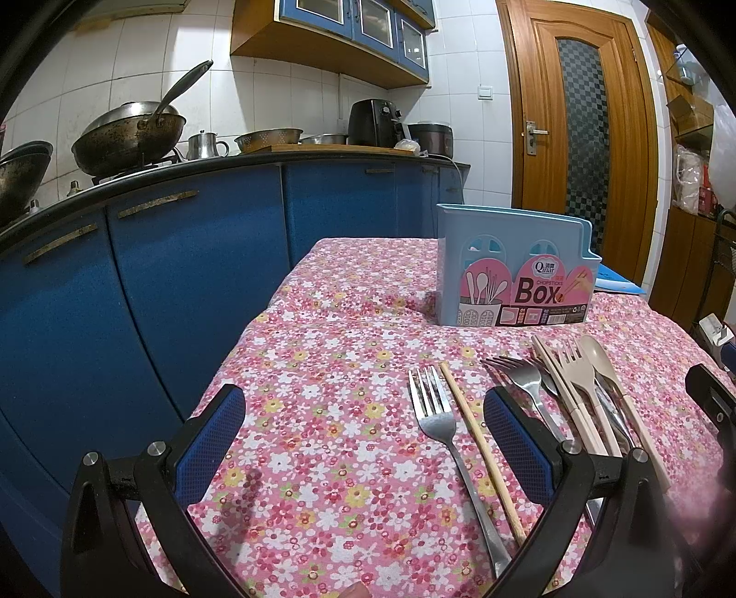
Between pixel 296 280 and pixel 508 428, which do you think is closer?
pixel 508 428

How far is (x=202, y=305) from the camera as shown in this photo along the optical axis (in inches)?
19.08

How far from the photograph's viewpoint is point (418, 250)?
48.8 cm

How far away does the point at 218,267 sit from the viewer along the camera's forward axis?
0.497 metres

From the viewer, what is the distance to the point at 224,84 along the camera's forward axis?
0.721 meters

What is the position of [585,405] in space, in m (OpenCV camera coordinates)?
(0.161, 0.073, 0.152)

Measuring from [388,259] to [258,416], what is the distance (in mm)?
332

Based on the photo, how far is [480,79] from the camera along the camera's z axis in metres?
1.117

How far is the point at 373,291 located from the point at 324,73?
4.530ft

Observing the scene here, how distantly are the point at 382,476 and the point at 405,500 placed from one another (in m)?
0.020

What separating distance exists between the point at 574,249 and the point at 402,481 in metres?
0.256

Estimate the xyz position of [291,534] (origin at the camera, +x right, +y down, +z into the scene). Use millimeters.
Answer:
(-36, 108, 98)

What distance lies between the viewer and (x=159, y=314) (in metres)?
0.412

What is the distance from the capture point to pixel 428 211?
118.0cm

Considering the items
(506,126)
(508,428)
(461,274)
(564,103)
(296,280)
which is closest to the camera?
(508,428)

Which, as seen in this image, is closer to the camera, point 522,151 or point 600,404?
point 600,404

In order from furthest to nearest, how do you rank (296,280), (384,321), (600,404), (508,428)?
1. (296,280)
2. (384,321)
3. (600,404)
4. (508,428)

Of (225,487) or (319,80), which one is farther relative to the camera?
(319,80)

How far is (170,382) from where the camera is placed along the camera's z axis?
450mm

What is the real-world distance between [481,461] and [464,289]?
0.161 meters

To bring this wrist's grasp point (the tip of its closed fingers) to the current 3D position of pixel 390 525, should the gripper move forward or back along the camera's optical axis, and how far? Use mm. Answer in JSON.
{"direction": "back", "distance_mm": 27}

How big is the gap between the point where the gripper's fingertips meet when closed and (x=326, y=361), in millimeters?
98

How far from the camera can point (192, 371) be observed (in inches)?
19.28

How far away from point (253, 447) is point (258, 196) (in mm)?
517

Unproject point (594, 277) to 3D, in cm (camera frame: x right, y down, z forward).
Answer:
(25.0, -3.3, 23.6)

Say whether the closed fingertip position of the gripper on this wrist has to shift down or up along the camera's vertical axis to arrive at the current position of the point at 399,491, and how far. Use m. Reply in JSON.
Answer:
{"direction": "down", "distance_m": 0.059}

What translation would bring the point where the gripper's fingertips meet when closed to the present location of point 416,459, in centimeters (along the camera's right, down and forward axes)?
(2.7, 5.0, 0.8)
